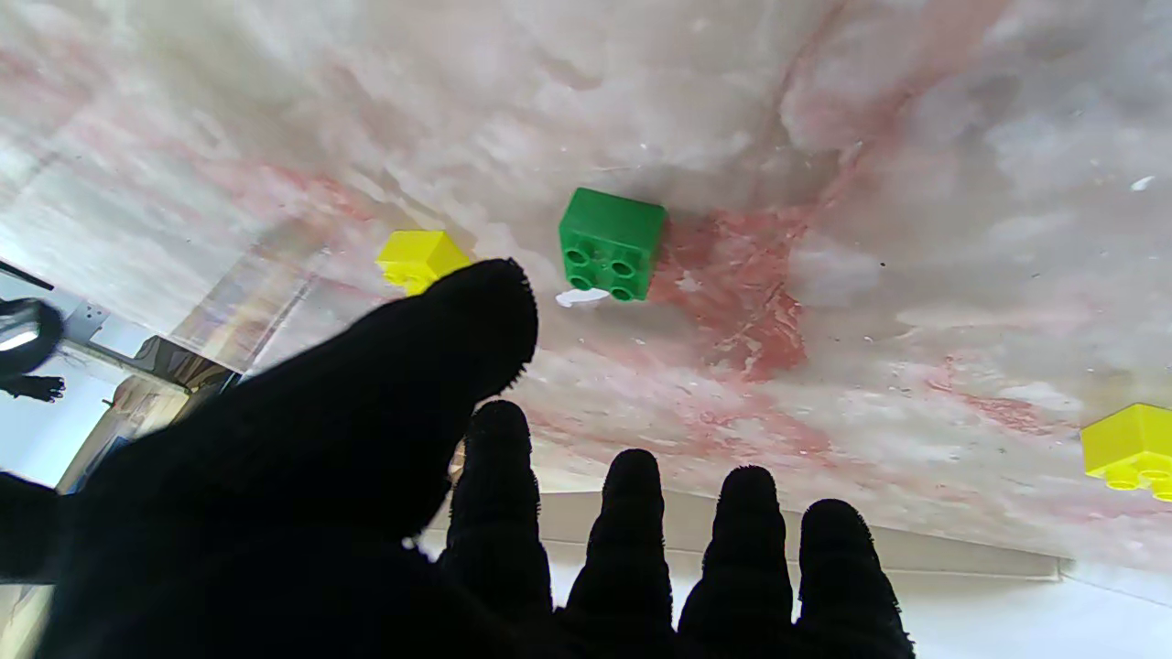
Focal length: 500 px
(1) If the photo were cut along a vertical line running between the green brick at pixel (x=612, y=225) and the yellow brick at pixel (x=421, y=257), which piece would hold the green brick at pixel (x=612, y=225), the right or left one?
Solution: right
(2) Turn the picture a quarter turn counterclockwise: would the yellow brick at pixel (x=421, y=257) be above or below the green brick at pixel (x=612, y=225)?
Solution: below
